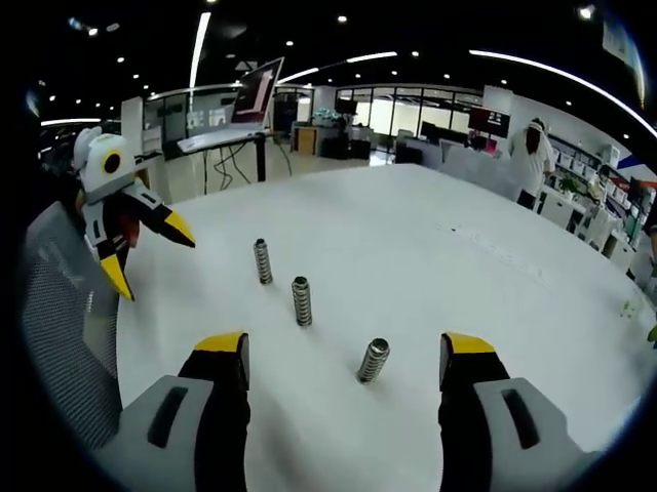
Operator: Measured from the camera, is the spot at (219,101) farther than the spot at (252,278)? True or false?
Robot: True
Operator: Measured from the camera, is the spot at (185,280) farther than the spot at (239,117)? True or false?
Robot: False
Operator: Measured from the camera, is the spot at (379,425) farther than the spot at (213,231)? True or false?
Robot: False
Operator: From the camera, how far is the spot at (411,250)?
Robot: Approx. 337mm
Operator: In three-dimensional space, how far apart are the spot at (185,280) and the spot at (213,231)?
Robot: Approx. 137mm
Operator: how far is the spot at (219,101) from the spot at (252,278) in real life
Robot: Approx. 6245mm
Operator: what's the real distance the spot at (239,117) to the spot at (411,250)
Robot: Approx. 764mm
